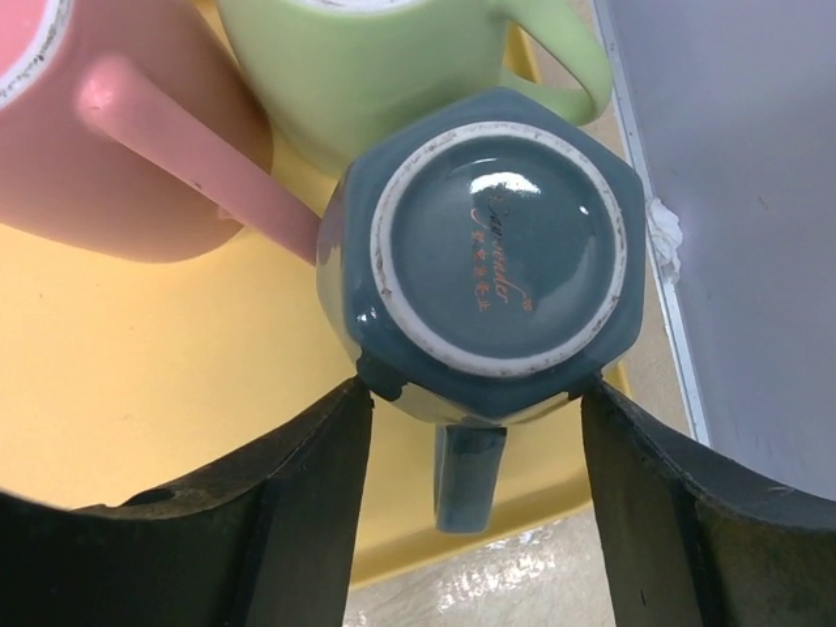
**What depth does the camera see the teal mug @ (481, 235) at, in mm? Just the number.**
113

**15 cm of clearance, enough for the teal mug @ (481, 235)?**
Yes.

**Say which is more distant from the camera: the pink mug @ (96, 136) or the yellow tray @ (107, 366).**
yellow tray

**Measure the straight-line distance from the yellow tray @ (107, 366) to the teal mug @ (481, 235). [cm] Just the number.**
16.0

